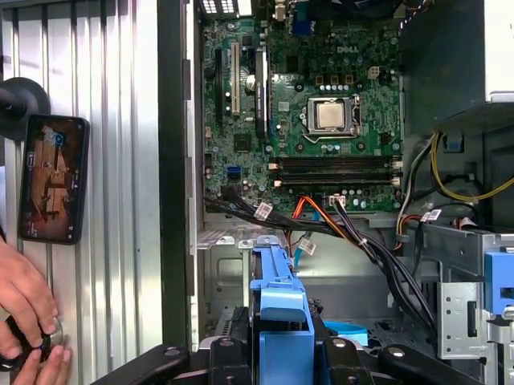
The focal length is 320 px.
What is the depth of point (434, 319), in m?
0.283
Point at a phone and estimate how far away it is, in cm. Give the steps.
Location: (52, 177)
Edges: (49, 242), (59, 116)
Apparent span = √((59 − 49)² + (242 − 116)²) = 126 px
True span ≈ 16.4 cm
Distance from the camera = focal length × true span / apparent span = 320 × 16.4 / 126 = 41.7 cm
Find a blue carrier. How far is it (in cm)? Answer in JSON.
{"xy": [281, 308], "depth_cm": 12.1}
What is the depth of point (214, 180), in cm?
39.4
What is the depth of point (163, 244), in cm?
23.9
